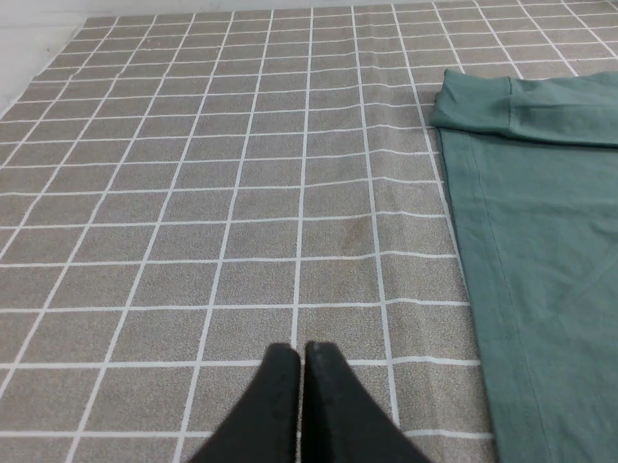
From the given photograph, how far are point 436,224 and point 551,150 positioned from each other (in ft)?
0.39

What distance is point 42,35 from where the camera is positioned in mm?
684

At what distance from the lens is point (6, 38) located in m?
0.68

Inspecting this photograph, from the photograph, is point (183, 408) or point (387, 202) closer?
point (183, 408)

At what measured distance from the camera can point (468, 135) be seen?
445mm

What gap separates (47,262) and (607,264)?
0.33 metres

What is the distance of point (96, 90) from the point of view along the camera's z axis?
1.828 ft

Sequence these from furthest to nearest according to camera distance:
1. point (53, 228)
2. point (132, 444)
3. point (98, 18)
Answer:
point (98, 18) → point (53, 228) → point (132, 444)

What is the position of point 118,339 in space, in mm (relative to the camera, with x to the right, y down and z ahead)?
(-101, 58, 307)

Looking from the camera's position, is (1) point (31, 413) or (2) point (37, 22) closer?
(1) point (31, 413)

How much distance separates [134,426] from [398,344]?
13.3cm

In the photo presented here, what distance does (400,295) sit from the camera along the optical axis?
12.64 inches

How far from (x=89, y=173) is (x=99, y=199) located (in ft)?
0.12

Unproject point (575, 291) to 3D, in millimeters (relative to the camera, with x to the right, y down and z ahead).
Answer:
(142, 32, 316)

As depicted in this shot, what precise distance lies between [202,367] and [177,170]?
192 millimetres

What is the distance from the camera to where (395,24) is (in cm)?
64.8

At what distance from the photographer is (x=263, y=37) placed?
644mm

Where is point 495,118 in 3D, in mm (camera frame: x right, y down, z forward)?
(142, -86, 452)

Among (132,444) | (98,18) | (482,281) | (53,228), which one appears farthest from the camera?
(98,18)

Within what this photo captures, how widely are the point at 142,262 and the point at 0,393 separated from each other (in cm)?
10.7

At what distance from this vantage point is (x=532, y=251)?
34.2 cm

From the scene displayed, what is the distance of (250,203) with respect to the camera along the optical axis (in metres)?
0.40

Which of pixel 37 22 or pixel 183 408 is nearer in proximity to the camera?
pixel 183 408
